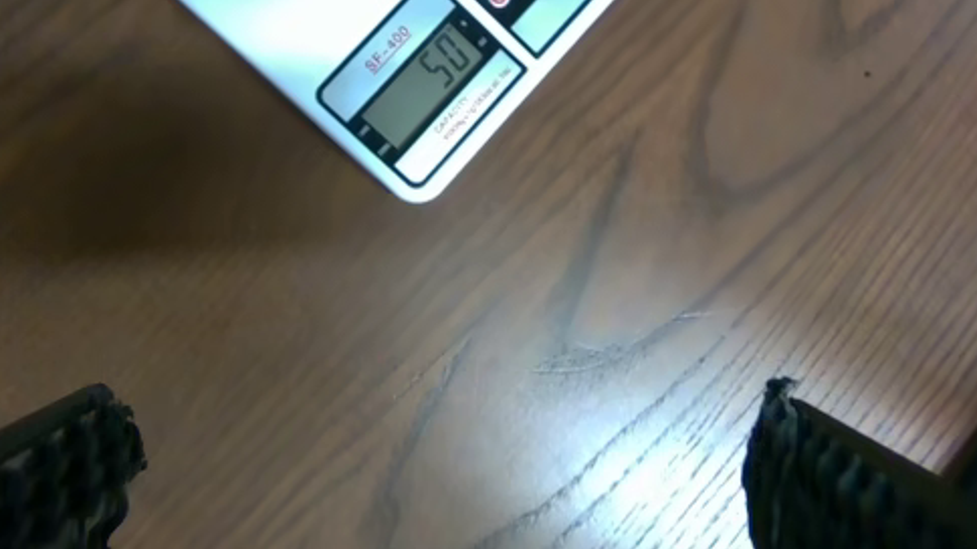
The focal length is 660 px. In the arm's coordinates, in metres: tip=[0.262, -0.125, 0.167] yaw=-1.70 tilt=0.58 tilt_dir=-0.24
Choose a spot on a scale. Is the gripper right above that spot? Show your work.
Scale: pixel (463, 31)
Where the gripper would land: (413, 336)
Gap right in the image: about 0.018 m
Gap up in the image: about 0.122 m
Image right, in the arm's axes = (cos(yaw), sin(yaw)) = (cos(-1.70), sin(-1.70)) = (-0.129, -0.992)
Image up, in the arm's axes = (-sin(yaw), cos(yaw)) = (0.992, -0.129)
Move = gap right * image right + gap up * image up = 0.018 * (-0.129, -0.992) + 0.122 * (0.992, -0.129) = (0.119, -0.034) m
New position = tip + move = (0.262, -0.125) + (0.119, -0.034) = (0.381, -0.159) m
Distance to move = sqrt(0.119^2 + (-0.034)^2) = 0.124 m
Lined up (within 0.02 m)? 0.124 >= 0.02, so no
